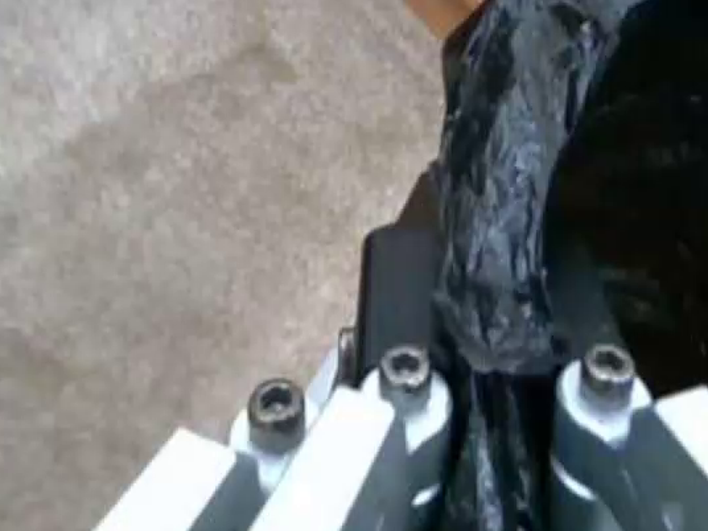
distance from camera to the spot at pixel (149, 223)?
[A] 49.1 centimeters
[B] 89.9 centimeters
A

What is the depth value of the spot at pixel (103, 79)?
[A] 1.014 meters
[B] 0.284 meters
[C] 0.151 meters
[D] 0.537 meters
D

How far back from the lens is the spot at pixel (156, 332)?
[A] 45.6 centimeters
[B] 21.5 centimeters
A

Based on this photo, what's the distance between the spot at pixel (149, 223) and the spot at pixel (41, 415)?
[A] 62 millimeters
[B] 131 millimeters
B

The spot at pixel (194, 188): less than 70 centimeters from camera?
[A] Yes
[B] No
A

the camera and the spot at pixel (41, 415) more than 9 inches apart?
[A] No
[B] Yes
B

